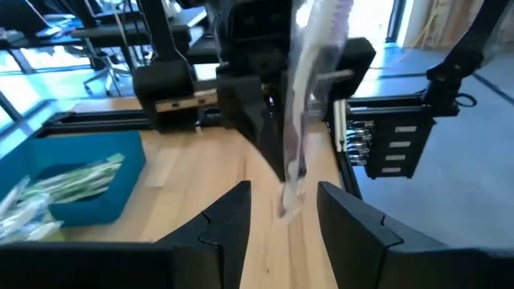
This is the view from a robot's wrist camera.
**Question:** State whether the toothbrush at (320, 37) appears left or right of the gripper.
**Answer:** right

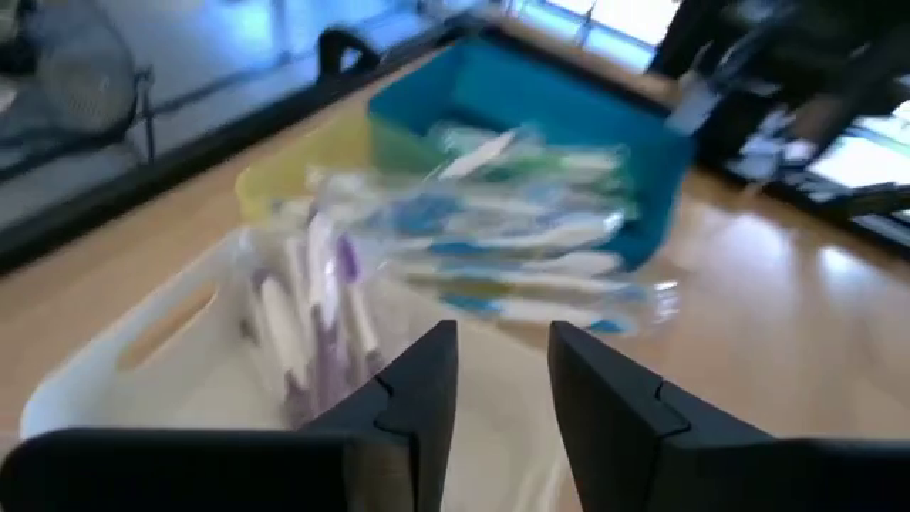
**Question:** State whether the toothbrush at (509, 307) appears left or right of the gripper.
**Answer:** right

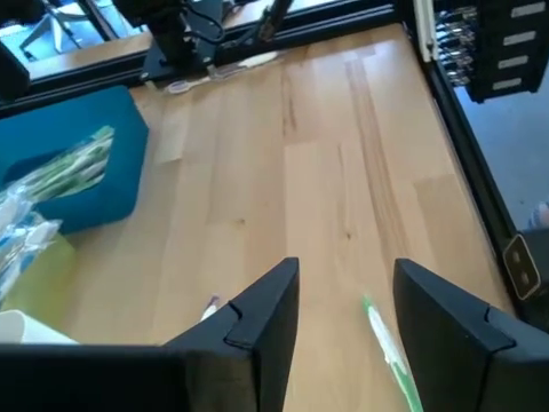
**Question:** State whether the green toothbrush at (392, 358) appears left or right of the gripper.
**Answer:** right

